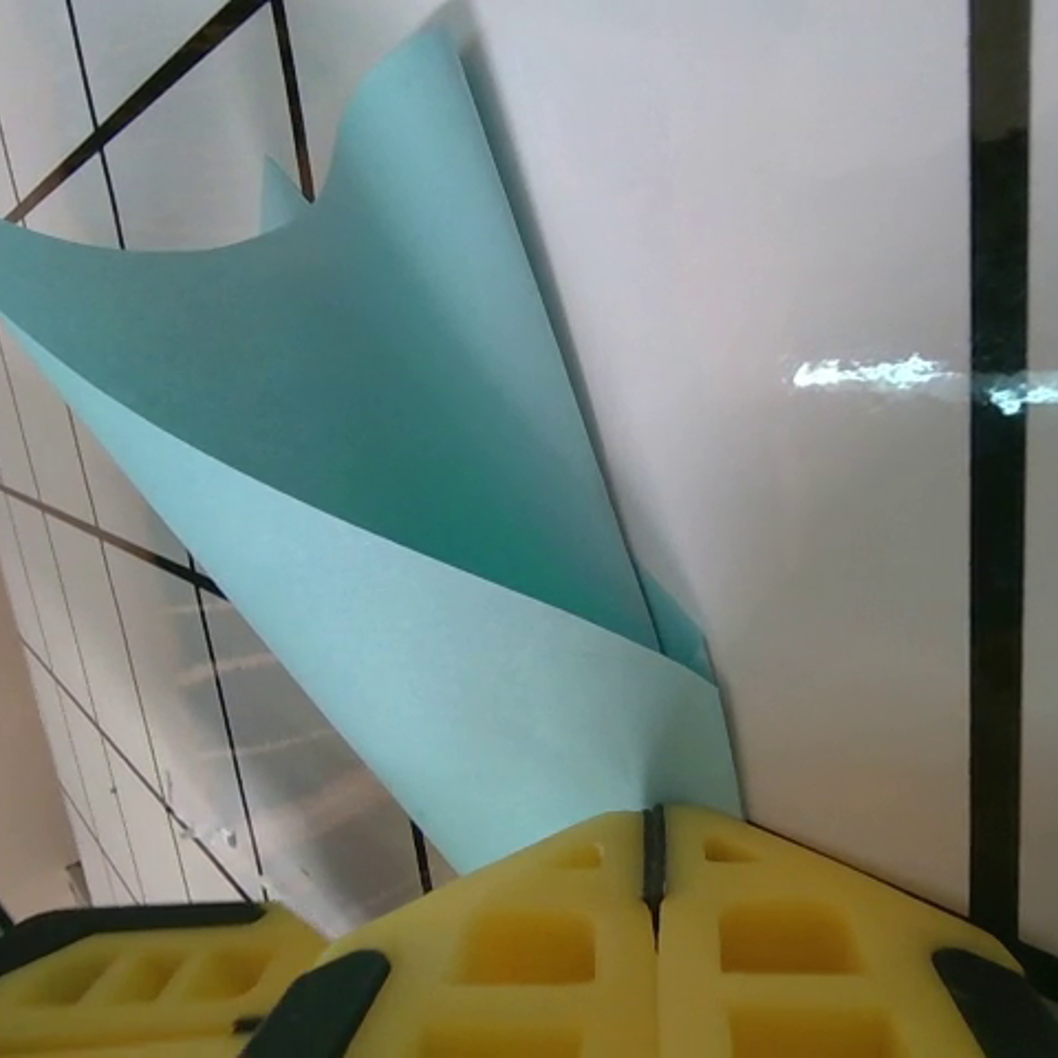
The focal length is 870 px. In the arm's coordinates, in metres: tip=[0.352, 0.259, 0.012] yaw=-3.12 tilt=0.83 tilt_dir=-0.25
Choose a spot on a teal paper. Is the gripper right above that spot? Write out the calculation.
Teal paper: at (333, 395)
Going straight down, the gripper lands at: (679, 846)
Offset right in the picture ~ -0.034 m
Offset up in the picture ~ 0.049 m
Picture right, in the arm's axes = (cos(yaw), sin(yaw)) = (cos(-3.12), sin(-3.12)) = (-1.000, -0.022)
Picture up, in the arm's axes = (-sin(yaw), cos(yaw)) = (0.022, -1.000)
Move = offset right * picture right + offset up * picture up = -0.034 * (-1.000, -0.022) + 0.049 * (0.022, -1.000) = (0.035, -0.048) m
Target = tip + move = (0.352, 0.259) + (0.035, -0.048) = (0.387, 0.211) m
Length of the move = sqrt(0.035**2 + (-0.048)**2) = 0.059 m
Lined up (within 0.02 m)? 0.059 >= 0.02, so no
